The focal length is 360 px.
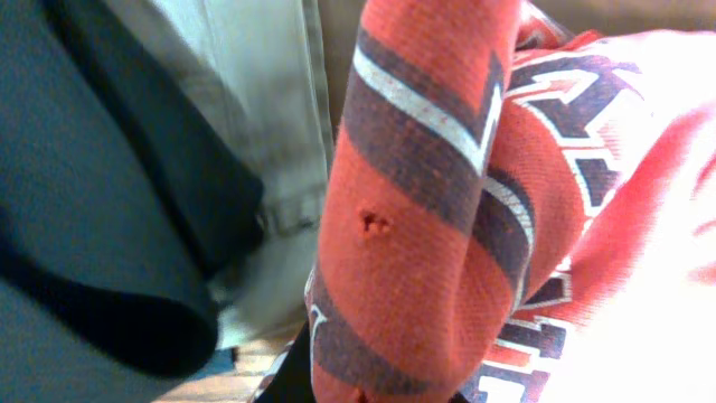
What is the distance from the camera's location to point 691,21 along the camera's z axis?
0.194 m

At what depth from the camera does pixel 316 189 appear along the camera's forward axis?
0.562ft

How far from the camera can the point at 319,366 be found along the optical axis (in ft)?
0.217

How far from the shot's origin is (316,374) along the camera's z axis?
2.46 inches

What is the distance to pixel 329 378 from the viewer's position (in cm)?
6.3

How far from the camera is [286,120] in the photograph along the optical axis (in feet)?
0.555

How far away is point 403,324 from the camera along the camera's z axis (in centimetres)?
6.0

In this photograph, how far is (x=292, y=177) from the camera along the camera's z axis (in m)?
0.171

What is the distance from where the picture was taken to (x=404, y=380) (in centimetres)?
5.9
